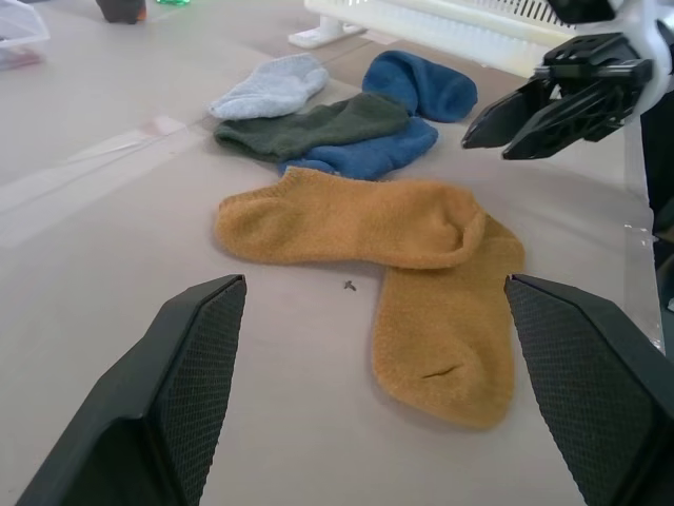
### Measure the straight-line distance from the fabric at (365, 116) to the mustard-yellow sock at (317, 216). Reply in plain English.
The straight-line distance between the fabric at (365, 116) and the mustard-yellow sock at (317, 216) is 15.2 cm.

### Can you estimate how long the mustard-yellow sock at (317, 216) is? Reply in plain English.
Judging from the image, the mustard-yellow sock at (317, 216) is about 17.2 cm long.

### Of the mustard-yellow sock at (317, 216) and the fabric at (365, 116), which is a longer way from the camera? Reply in plain English.
As for the mustard-yellow sock at (317, 216) and the fabric at (365, 116), the farther away is the fabric.

